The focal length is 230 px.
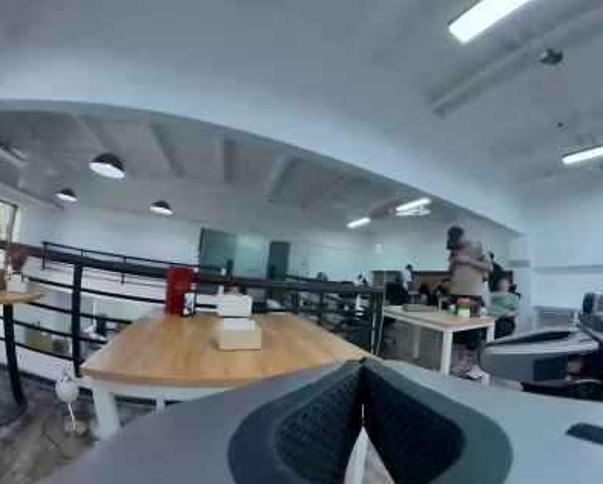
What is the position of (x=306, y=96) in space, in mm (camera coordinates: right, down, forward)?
(-4, -1454, 2128)

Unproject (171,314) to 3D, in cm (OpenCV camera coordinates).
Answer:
(-78.5, 41.8, 132.0)

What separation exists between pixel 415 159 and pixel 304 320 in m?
2.23

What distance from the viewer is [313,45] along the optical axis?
2188 millimetres

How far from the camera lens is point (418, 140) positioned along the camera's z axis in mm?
2544

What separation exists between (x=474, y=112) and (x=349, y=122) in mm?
2091

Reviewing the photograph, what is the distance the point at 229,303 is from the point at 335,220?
552.0cm

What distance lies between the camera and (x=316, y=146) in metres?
2.08

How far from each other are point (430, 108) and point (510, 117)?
4.200 feet

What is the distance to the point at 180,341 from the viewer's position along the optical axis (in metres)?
0.90

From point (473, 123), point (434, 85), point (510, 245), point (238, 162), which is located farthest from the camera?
point (238, 162)

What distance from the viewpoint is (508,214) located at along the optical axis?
3.05 metres

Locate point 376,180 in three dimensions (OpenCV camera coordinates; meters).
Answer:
(0.809, -0.685, 2.412)

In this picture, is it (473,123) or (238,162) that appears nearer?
(473,123)

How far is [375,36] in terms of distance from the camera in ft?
6.76

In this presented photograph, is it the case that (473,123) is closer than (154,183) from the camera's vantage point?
Yes

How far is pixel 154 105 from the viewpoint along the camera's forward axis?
167.7 cm

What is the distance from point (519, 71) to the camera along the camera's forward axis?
152.1cm

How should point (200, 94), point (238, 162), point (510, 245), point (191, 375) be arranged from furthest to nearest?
point (238, 162) > point (510, 245) > point (200, 94) > point (191, 375)

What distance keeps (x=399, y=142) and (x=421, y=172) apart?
453 mm

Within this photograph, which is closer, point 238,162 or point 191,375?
point 191,375

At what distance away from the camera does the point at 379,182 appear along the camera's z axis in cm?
242.0

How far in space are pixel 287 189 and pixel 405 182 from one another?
4719 millimetres
